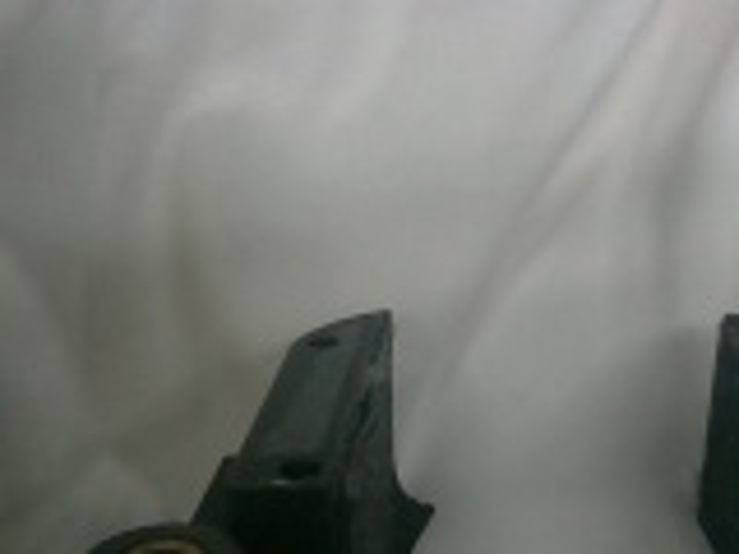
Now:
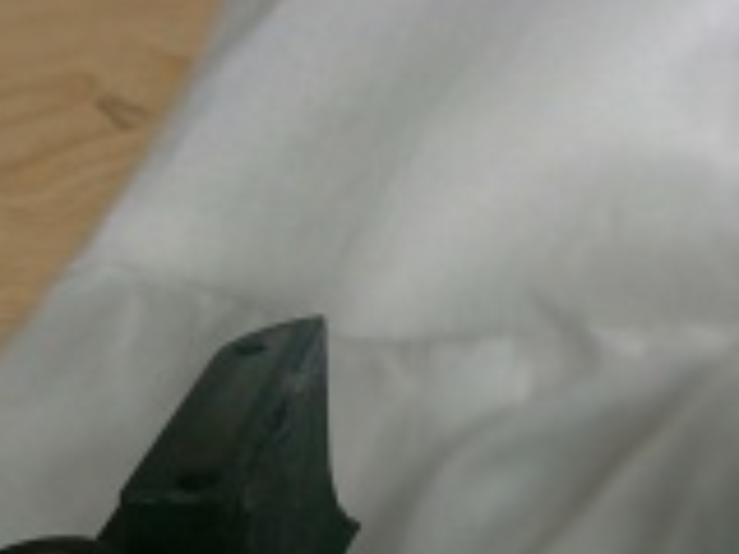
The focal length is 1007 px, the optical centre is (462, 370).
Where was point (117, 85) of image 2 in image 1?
out of view
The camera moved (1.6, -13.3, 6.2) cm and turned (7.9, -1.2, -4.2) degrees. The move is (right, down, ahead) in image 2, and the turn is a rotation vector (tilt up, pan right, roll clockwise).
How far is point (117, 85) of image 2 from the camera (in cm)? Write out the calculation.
Same point in image 1: out of view, so can't triangulate
Depth by eye ≈ 16.6 cm
